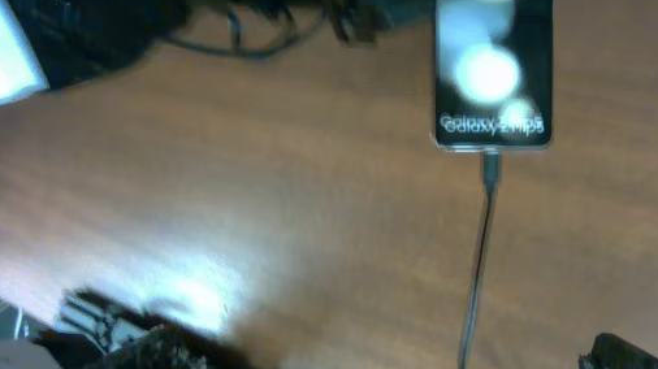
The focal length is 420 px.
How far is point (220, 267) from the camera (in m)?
0.48
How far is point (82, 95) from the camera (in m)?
0.60
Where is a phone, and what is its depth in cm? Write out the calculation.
Position in the image: (493, 17)
Opposite edges: (434, 57), (552, 57)
Apparent span = 552 - 434 = 118 px
True span ≈ 6.9 cm
Distance from the camera = focal length × true span / apparent span = 420 × 6.9 / 118 = 24.6 cm
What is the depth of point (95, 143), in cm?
57.9
